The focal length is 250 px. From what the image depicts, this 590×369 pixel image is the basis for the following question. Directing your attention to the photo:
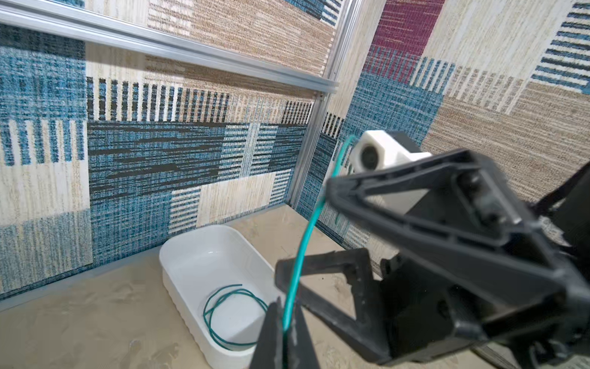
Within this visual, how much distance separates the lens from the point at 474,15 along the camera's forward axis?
51.2 cm

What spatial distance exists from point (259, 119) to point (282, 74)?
135 mm

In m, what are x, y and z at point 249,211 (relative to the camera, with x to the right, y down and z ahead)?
(-0.140, 0.073, 0.762)

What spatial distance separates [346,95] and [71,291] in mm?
717

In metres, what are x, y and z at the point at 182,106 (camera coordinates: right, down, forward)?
(-0.212, -0.139, 0.462)

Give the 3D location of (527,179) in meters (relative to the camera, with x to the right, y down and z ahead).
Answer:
(0.456, -0.010, 0.511)

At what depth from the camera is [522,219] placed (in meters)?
0.10

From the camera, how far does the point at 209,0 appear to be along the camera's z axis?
1.318 feet

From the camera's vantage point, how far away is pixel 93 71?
1.115ft

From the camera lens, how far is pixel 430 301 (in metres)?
0.14

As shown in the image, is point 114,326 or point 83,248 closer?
point 114,326

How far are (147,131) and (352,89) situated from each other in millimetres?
523

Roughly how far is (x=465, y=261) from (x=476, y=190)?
39 millimetres

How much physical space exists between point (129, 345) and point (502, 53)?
0.81 metres

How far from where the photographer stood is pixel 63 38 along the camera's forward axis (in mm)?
302

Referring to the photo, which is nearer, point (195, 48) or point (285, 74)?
point (195, 48)

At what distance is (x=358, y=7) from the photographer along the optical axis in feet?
2.11

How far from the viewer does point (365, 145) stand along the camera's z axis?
21.0cm

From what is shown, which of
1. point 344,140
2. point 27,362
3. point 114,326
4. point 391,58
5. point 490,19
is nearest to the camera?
point 27,362

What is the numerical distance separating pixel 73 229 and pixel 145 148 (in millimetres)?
171

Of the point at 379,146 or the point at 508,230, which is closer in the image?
the point at 508,230

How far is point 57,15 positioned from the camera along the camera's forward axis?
0.25 m

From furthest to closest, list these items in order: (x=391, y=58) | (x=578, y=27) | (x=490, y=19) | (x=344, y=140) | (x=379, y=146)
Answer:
(x=344, y=140) > (x=391, y=58) > (x=490, y=19) > (x=578, y=27) > (x=379, y=146)
